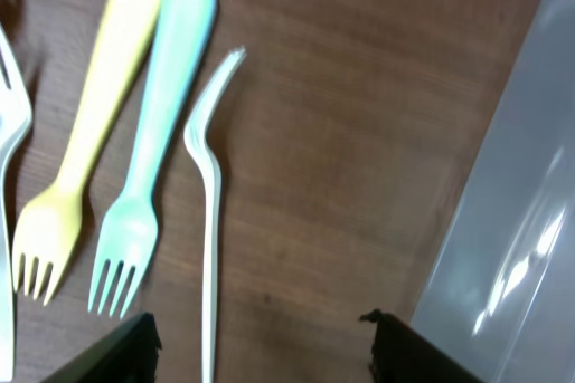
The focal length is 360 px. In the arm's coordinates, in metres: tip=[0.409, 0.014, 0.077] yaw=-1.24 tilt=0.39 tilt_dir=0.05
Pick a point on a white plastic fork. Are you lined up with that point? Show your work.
White plastic fork: pixel (209, 224)
Where the gripper would land: (246, 253)
Error right in the picture ≈ -0.018 m
Error up in the picture ≈ 0.016 m
Picture right, in the arm's axes = (cos(yaw), sin(yaw)) = (cos(-1.24), sin(-1.24)) = (0.325, -0.946)
Picture up, in the arm's axes = (-sin(yaw), cos(yaw)) = (0.946, 0.325)
Move = error right * picture right + error up * picture up = -0.018 * (0.325, -0.946) + 0.016 * (0.946, 0.325) = (0.009, 0.022) m
Goal = tip + move = (0.409, 0.014) + (0.009, 0.022) = (0.418, 0.036) m
Length of the move = sqrt(0.009^2 + 0.022^2) = 0.024 m
Lined up (within 0.02 m)? 0.024 >= 0.02, so no
